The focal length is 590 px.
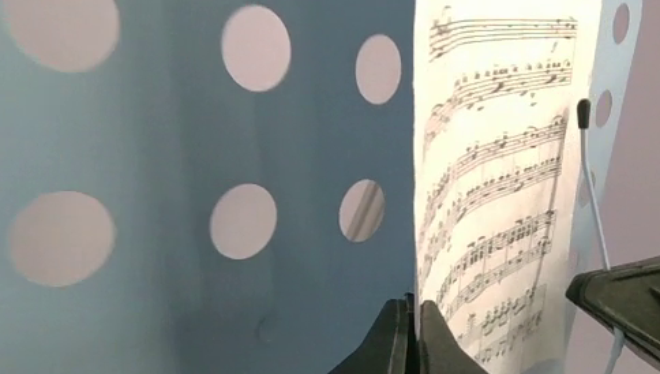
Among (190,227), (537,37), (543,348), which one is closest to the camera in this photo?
(190,227)

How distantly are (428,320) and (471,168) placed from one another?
89 millimetres

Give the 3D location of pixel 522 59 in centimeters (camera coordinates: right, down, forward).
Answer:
(6.9, -4.6, 20.5)

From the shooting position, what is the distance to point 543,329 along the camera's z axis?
283 millimetres

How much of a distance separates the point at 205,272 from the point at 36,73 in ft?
0.19

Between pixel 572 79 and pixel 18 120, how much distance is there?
201mm

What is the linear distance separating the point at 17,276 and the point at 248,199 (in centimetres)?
5.6

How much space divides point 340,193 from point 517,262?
0.336ft

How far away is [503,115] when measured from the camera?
0.21m

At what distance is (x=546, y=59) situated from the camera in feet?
0.71

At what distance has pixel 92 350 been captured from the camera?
0.14m

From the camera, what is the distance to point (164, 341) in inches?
5.86

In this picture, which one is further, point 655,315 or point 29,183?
point 655,315

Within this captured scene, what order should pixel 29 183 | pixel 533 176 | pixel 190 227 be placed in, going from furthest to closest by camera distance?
pixel 533 176
pixel 190 227
pixel 29 183

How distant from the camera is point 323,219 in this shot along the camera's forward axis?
0.19 meters

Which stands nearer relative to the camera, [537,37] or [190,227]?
[190,227]

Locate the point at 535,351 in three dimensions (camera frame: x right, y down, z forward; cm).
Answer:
(10.4, 8.4, 28.2)

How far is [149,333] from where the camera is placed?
0.478 ft

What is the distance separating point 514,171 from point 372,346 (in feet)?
0.46

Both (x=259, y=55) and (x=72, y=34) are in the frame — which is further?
(x=259, y=55)

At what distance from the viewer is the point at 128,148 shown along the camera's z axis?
0.14 m

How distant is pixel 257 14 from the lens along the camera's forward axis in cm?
15.4

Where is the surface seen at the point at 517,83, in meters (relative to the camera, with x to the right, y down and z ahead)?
(0.068, -0.037, 0.208)
